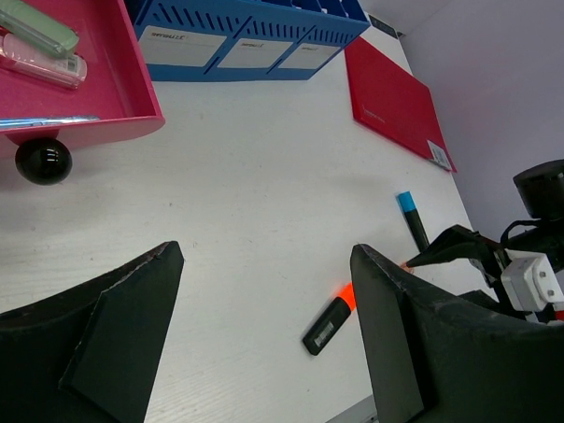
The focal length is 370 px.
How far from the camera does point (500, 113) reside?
792 mm

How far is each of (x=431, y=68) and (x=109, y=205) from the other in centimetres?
85.2

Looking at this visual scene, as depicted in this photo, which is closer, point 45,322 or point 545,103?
point 45,322

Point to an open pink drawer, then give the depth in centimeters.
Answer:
(127,86), 28.3 centimeters

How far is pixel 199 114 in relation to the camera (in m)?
0.41

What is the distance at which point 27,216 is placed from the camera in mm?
274

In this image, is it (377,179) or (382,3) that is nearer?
(377,179)

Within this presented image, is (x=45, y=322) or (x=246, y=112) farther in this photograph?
(x=246, y=112)

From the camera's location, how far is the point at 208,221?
0.37m

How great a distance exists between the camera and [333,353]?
42.1cm

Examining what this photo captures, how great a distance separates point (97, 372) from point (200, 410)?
0.26 metres

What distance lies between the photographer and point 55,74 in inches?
9.75

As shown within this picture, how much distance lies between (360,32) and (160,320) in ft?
1.57

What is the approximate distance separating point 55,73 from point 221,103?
21.4 centimetres

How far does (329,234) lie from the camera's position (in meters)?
0.48

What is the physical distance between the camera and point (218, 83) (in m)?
0.45

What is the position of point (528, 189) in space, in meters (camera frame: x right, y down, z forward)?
(0.286, -0.026, 0.423)

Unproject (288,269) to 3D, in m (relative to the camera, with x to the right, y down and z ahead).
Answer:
(0.007, 0.066, 0.420)
